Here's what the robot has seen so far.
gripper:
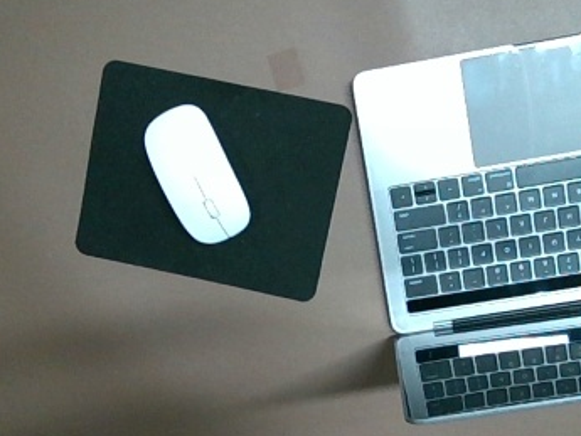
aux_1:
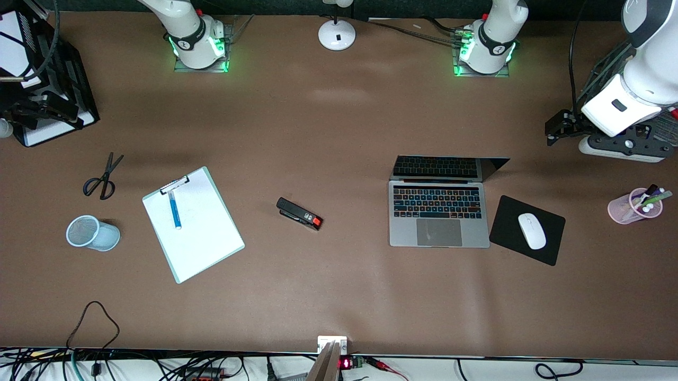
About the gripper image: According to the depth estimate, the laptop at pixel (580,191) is 50.3 cm from the camera.
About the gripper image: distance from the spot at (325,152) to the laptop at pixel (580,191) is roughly 20.1 cm
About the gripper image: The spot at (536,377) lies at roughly 36.4 cm from the camera.
